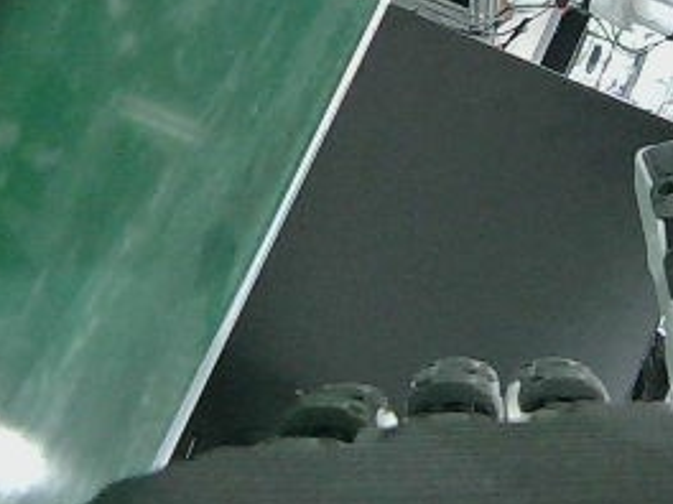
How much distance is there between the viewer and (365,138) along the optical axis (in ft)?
2.04

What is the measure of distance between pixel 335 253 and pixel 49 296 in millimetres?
471

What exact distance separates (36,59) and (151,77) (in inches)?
1.49

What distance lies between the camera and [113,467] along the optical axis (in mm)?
252

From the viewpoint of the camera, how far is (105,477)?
247 millimetres

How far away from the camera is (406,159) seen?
2.016ft

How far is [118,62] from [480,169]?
462mm

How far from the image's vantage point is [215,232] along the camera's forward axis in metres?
0.25

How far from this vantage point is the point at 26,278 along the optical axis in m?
0.15

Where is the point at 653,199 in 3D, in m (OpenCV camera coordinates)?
(0.058, -0.009, 0.214)

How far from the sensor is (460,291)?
611 mm

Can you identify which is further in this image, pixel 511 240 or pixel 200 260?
pixel 511 240

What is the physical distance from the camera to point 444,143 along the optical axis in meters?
0.60

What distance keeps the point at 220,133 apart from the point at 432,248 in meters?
0.41

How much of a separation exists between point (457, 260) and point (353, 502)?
52.6 centimetres

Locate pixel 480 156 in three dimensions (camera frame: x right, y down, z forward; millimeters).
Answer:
(73, -48, 598)

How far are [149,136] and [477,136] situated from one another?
0.44 meters

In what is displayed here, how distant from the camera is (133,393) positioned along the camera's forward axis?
0.797 feet

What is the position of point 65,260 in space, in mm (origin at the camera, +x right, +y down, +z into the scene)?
(-36, 1, 166)
